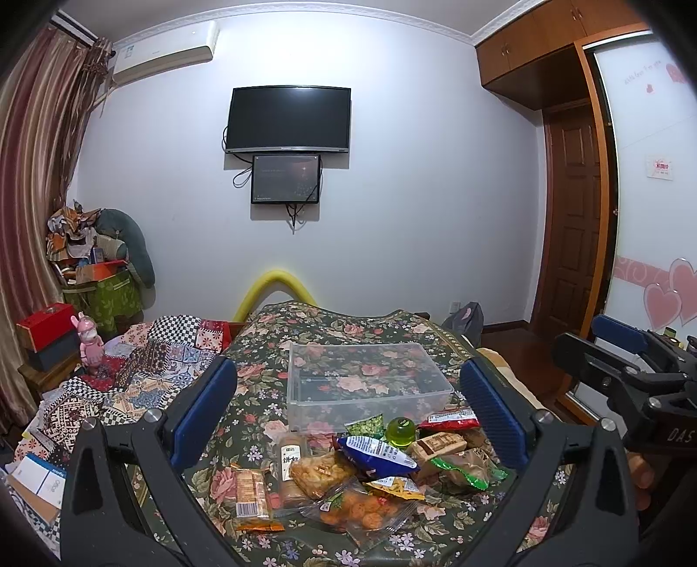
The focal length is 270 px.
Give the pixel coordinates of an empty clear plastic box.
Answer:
(366, 384)

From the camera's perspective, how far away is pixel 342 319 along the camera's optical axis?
2.796ft

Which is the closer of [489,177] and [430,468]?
[430,468]

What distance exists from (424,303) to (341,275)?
0.630m

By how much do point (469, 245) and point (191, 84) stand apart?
7.351 feet

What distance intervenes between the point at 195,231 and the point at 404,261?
1341 mm

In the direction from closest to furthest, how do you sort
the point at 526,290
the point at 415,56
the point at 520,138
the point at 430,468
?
the point at 430,468
the point at 415,56
the point at 520,138
the point at 526,290

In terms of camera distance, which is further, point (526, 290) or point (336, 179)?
point (526, 290)

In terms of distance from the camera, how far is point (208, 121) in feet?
4.147

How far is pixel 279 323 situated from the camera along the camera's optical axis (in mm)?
719

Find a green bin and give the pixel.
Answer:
[104, 297]

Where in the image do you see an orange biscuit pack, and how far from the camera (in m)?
[250, 493], 0.218 m

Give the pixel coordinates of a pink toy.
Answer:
(89,345)

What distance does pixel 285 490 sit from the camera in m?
0.230

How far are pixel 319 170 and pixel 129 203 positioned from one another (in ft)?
4.276

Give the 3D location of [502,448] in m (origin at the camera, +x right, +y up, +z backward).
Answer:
(0.052, -0.057, -0.067)

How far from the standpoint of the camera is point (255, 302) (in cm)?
158.8

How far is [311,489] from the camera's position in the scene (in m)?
0.223

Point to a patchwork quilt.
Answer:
(143, 362)

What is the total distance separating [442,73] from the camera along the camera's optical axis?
4.626 ft

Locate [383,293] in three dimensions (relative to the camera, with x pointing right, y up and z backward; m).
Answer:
(0.227, -0.080, -1.754)

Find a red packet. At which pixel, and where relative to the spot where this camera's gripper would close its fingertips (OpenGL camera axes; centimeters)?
[451, 417], offset (13.8, -14.7, -17.7)

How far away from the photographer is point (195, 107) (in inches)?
47.90
